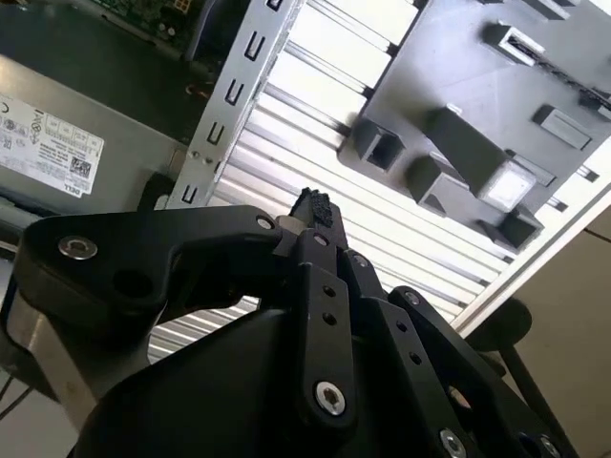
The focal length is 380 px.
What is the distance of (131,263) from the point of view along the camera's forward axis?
0.07m

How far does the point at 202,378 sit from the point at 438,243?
0.40 meters

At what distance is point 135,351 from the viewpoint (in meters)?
0.07

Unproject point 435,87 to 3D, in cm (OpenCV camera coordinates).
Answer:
(11.5, -12.4, 32.9)

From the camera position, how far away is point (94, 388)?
0.197ft

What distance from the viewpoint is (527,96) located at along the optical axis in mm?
331

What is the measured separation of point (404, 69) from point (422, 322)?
0.906 ft

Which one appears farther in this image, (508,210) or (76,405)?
(508,210)

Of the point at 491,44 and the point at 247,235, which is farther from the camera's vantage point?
the point at 491,44

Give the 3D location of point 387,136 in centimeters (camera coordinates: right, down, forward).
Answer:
(7.5, -8.3, 34.1)

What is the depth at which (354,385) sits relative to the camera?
6.8 centimetres

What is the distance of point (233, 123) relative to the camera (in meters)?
0.18

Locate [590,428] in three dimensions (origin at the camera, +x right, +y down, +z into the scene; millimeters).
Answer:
(1574, 1106, 2062)

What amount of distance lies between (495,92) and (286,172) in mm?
202

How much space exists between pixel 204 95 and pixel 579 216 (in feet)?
1.32

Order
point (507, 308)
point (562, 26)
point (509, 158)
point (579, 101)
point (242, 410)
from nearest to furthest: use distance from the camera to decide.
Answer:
1. point (242, 410)
2. point (509, 158)
3. point (562, 26)
4. point (579, 101)
5. point (507, 308)

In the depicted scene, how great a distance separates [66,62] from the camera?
208 millimetres

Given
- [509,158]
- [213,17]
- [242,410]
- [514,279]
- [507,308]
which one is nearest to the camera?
[242,410]

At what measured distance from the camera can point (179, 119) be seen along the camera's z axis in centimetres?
22.3

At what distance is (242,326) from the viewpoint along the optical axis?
7.8cm

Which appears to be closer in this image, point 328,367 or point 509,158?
point 328,367

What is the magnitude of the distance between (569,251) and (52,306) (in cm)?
171.5

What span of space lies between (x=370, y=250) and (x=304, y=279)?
13.58 inches
